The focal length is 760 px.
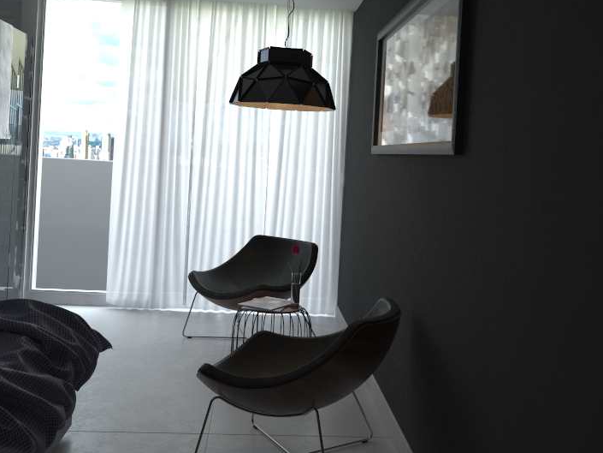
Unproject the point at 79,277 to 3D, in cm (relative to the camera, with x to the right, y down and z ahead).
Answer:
(-179, 40, 624)

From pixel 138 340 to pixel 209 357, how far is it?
62cm

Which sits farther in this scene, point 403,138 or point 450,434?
point 403,138

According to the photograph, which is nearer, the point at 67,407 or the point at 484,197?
the point at 484,197

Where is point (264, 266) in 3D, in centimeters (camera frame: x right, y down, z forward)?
(-27, 29, 560)

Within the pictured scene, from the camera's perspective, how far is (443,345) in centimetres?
276

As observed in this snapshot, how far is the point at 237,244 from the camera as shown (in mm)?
6184

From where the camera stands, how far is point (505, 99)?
2.16 m

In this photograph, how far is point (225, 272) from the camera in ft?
18.2

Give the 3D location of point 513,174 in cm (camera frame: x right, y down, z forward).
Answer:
(59, -14, 206)

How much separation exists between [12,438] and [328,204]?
160 inches

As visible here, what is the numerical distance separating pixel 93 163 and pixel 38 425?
12.8ft

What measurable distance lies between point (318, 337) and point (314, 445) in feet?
1.56

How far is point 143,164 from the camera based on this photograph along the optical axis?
6.03 m

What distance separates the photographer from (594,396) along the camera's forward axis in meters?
1.53

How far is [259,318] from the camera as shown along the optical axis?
6.03 metres

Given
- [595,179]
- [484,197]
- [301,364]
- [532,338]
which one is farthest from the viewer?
[301,364]

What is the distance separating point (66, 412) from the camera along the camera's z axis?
2.71 m

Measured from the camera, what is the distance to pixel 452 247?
8.82 feet

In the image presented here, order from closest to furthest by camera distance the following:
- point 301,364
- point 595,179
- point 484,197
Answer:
point 595,179 < point 484,197 < point 301,364

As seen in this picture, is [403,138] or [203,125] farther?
[203,125]

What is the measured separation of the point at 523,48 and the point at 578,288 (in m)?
0.74

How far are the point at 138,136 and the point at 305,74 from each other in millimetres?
2392
